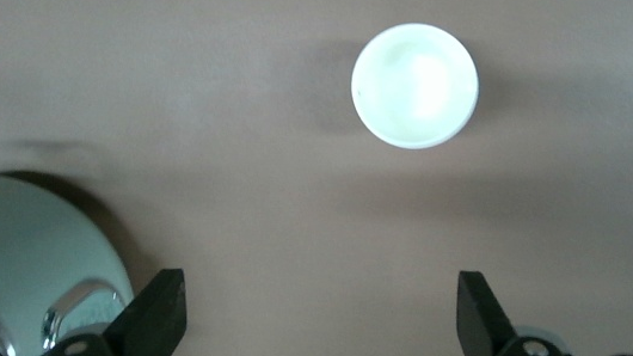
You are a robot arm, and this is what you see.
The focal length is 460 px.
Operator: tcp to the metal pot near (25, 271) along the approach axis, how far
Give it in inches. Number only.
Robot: 5.1
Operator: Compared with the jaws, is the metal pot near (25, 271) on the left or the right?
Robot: left
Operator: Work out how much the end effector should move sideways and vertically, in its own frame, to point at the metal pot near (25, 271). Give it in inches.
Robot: left: 7.9; down: 1.9
